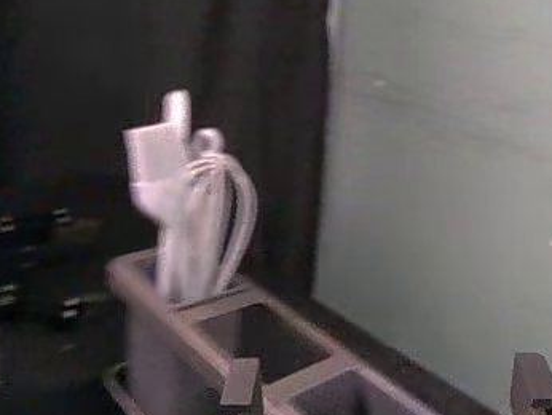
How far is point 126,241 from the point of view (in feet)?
2.617

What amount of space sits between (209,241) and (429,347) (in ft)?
2.252

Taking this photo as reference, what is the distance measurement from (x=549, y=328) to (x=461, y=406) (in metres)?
0.340

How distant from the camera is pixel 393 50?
90.4 cm

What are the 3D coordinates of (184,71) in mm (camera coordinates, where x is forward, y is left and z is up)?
(938, 135, 204)

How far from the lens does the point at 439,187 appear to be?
0.893 metres

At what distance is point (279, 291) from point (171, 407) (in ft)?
1.074

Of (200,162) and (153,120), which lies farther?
(153,120)

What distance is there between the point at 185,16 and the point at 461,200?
18.68 inches

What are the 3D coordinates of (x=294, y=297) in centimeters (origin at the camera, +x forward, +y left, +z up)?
(68.8, -2.1, -9.6)

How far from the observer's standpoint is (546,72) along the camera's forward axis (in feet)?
2.400

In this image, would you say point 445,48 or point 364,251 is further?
point 364,251

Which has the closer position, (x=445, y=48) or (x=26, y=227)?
(x=26, y=227)

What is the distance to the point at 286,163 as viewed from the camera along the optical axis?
1.029 metres

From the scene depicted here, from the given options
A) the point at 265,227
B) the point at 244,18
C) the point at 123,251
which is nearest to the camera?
the point at 123,251

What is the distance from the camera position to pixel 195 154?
0.380m

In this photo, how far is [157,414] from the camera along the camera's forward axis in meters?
0.392

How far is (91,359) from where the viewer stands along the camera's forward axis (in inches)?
22.35

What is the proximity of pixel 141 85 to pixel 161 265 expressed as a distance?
1.921ft

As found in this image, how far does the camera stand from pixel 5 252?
485mm

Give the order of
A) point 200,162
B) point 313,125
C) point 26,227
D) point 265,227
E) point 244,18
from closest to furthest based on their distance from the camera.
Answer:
point 200,162 → point 26,227 → point 244,18 → point 313,125 → point 265,227

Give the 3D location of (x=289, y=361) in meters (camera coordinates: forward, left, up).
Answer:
(0.339, -0.008, -0.080)

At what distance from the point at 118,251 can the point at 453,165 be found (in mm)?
457
